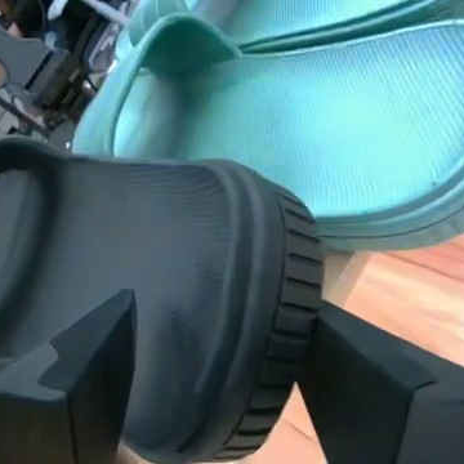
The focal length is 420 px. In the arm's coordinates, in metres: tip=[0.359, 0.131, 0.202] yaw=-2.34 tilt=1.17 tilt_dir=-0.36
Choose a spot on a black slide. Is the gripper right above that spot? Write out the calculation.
Black slide: pixel (187, 232)
Spot straight below the gripper: (212, 309)
Gap right in the image ≈ 0.000 m
Gap up in the image ≈ 0.022 m
Image right, in the arm's axes = (cos(yaw), sin(yaw)) = (cos(-2.34), sin(-2.34)) = (-0.696, -0.718)
Image up, in the arm's axes = (-sin(yaw), cos(yaw)) = (0.718, -0.696)
Move = gap right · image right + gap up · image up = 0.000 · (-0.696, -0.718) + 0.022 · (0.718, -0.696) = (0.016, -0.015) m
Target = tip + move = (0.359, 0.131) + (0.016, -0.015) = (0.375, 0.116) m
Distance to move = √(0.016² + (-0.015)²) = 0.022 m
Lined up (within 0.02 m)? 0.022 ≥ 0.02, so no
